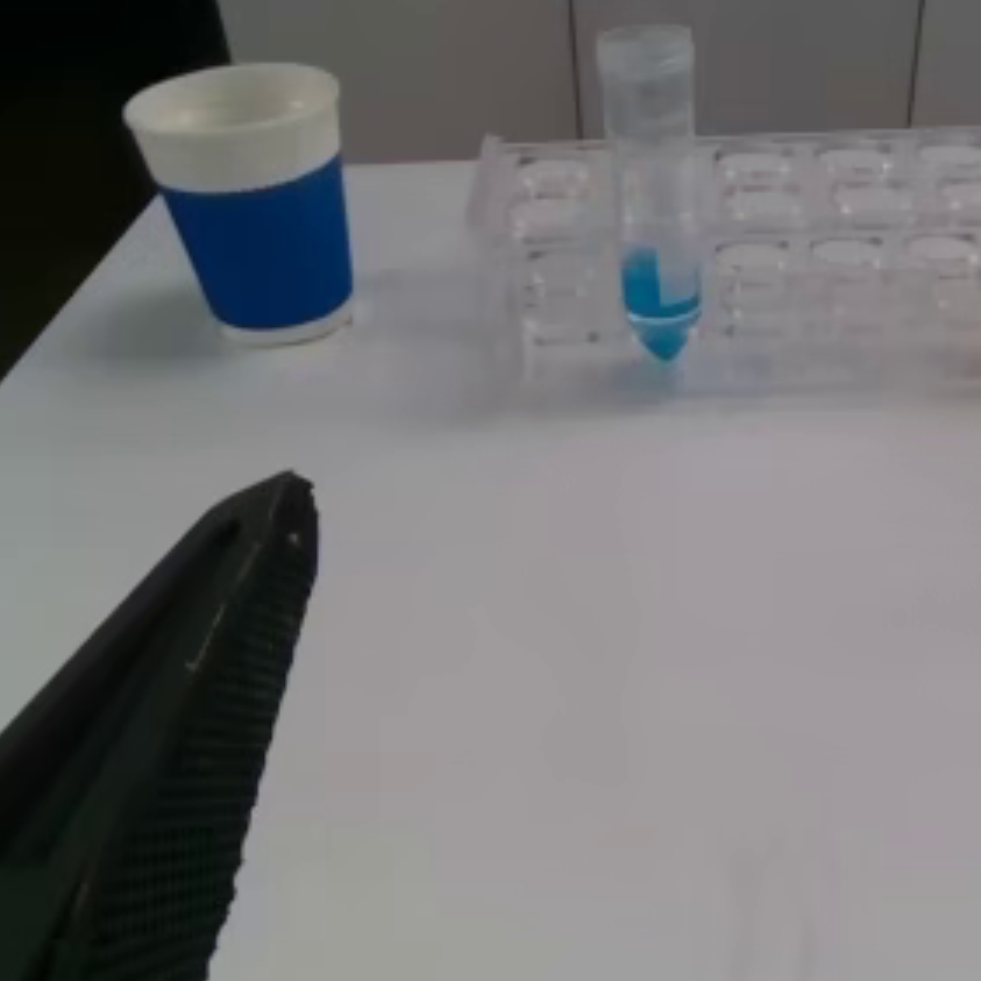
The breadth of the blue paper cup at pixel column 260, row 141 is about 6.5 cm.
